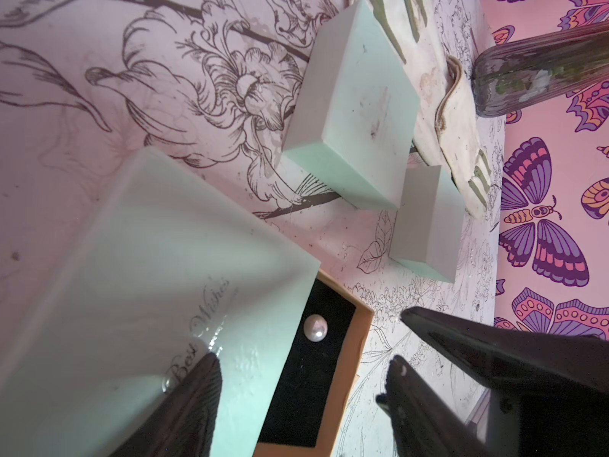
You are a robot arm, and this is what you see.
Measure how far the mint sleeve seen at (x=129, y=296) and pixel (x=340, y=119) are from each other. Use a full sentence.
The distance from the mint sleeve seen at (x=129, y=296) to pixel (x=340, y=119) is 12.3 centimeters.
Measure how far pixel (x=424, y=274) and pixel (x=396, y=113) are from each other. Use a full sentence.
The distance from pixel (x=424, y=274) to pixel (x=396, y=113) is 17.2 centimeters.
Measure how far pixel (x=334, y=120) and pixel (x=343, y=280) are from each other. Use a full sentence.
The distance from pixel (x=334, y=120) to pixel (x=343, y=280) is 11.7 centimeters.
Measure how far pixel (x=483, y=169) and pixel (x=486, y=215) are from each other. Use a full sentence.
The distance from pixel (x=483, y=169) to pixel (x=486, y=215) is 13.0 centimeters.
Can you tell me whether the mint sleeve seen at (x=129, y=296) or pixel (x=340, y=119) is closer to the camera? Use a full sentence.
Of the mint sleeve seen at (x=129, y=296) and pixel (x=340, y=119), the lower depth value goes to the mint sleeve seen at (x=129, y=296).
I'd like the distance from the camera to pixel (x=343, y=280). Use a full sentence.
The image puts pixel (x=343, y=280) at a depth of 20.6 centimeters.
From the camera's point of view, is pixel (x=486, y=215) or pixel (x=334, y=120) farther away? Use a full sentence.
Between pixel (x=334, y=120) and pixel (x=486, y=215), the one lying at greater depth is pixel (x=486, y=215).
